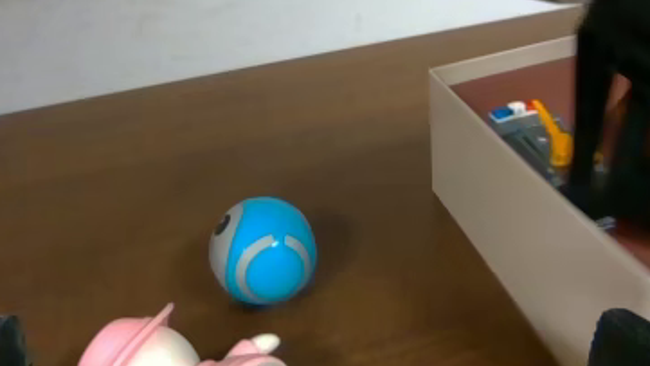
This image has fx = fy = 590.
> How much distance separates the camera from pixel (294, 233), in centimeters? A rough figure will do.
31 cm
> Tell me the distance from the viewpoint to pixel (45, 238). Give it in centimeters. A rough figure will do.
42 cm
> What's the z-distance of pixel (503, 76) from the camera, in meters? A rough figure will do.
0.37 m
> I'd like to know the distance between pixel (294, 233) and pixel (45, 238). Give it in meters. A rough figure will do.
0.21 m
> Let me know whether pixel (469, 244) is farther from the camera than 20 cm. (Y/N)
Y
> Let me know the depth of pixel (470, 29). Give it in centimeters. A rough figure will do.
64 cm
